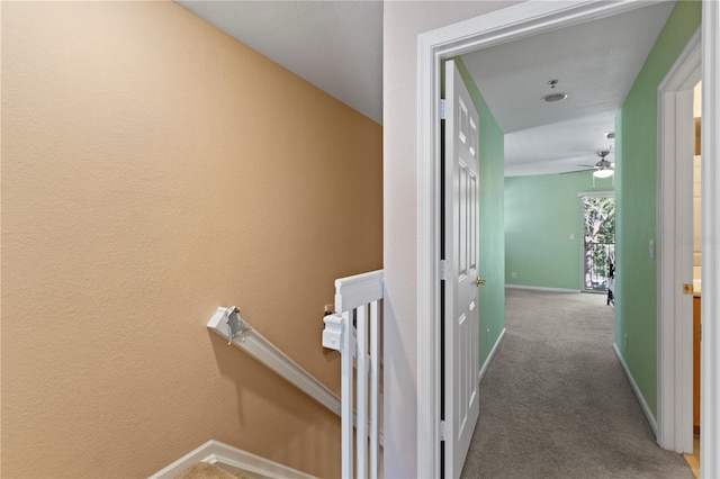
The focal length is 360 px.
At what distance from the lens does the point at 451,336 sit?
1545 millimetres

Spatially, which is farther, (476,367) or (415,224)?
(476,367)

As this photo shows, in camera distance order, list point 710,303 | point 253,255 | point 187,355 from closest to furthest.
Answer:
point 710,303 → point 187,355 → point 253,255

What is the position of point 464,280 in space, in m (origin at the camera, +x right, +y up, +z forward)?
(0.53, -0.21, 1.82)

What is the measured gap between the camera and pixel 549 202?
746 cm

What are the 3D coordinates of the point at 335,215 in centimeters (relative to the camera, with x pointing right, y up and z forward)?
(-20, 20, 297)

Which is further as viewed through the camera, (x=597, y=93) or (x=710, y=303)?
(x=597, y=93)

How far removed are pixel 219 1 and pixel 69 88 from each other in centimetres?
80

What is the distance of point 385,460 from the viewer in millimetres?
1527

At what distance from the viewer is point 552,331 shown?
4508 mm

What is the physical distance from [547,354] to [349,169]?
2747 mm

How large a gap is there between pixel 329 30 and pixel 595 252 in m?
7.29

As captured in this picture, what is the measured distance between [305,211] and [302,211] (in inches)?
1.5

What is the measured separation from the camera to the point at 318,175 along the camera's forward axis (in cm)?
277

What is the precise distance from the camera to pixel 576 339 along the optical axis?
164 inches

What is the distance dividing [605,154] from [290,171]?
5.11 meters

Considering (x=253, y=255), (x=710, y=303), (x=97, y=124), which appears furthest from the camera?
(x=253, y=255)

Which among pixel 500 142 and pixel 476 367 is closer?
pixel 476 367

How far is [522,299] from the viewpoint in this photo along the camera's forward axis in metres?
6.60

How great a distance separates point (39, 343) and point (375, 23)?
2.07 meters

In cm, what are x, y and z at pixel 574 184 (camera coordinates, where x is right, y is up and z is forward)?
(430, 109, 721)

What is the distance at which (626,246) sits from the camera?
3.00 metres

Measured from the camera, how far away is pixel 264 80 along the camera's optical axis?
228cm
